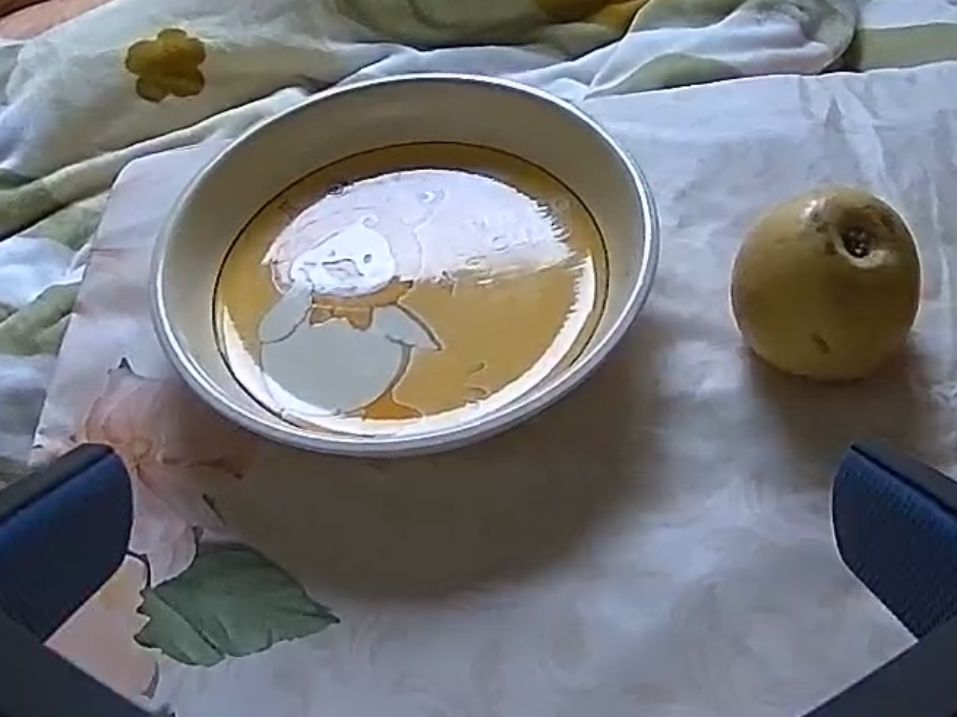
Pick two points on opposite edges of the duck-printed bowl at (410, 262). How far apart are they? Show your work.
True span ≈ 19.3 cm
Edges: (154, 298), (657, 235)
Span in pixels = √((657 − 154)² + (298 − 235)²) = 507 px
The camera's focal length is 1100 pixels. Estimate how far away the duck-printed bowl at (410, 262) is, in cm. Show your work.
Distance = focal length × true span / span in pixels = 1100 × 19.3 / 507 = 41.9 cm
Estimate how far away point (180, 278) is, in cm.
41.9
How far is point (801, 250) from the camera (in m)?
0.361
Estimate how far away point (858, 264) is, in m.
0.357
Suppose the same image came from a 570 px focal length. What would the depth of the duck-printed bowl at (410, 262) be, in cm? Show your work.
Distance = focal length × true span / span in pixels = 570 × 19.3 / 507 = 21.7 cm
